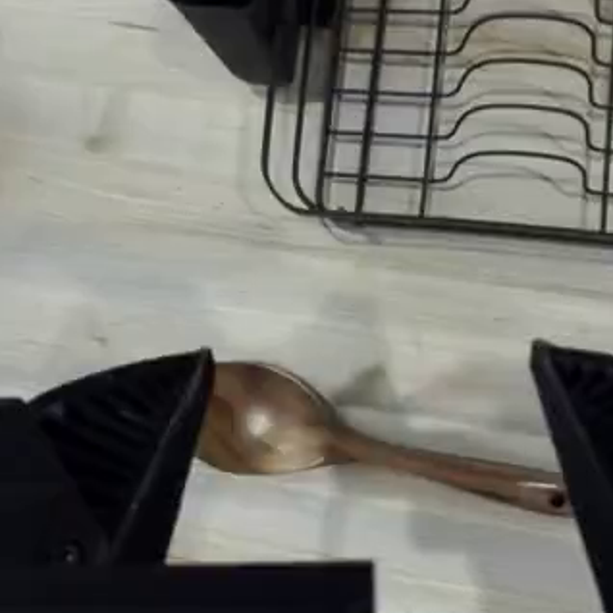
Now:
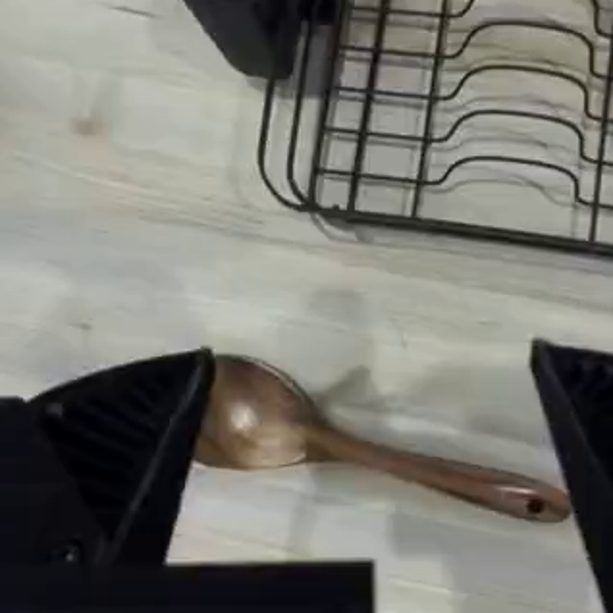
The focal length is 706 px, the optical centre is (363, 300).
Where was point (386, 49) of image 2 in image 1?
[387, 49]
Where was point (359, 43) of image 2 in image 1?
[359, 45]
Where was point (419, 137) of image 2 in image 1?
[423, 136]
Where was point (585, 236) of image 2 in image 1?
[596, 226]
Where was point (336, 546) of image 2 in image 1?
[359, 548]
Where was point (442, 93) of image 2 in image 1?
[444, 90]
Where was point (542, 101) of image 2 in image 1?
[546, 92]
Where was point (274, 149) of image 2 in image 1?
[278, 155]
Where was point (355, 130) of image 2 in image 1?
[359, 131]
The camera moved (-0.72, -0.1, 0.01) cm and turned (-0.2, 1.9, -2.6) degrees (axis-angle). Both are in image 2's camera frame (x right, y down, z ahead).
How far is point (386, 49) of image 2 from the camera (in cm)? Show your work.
Same point in image 1: (387, 49)
Lens distortion: small
Corrected for the turn = (387, 49) rotated by (0.2, -1.9, 2.6) degrees = (375, 47)
Shift in x = 375 − 386 = -11 px
Pixels from centre = 375 − 363 = 12 px
Depth = (focal length × move right − pixels from centre × move ahead) / shift = (706 × (-0.72) − 12 × 0.01) / (-11) = (-508.32 − 0.12) / (-11) = -508.44 / (-11) = 46.2 cm
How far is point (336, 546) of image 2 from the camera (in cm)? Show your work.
Same point in image 1: (359, 548)
Lens distortion: small
Corrected for the turn = (359, 548) rotated by (0.2, -1.9, 2.6) degrees = (324, 545)
Shift in x = 324 − 336 = -12 px
Pixels from centre = 324 − 363 = -39 px
Depth = (focal length × move right − pixels from centre × move ahead) / shift = (706 × (-0.72) − (-39) × 0.01) / (-12) = (-508.32 − (-0.39)) / (-12) = -507.93 / (-12) = 42.3 cm
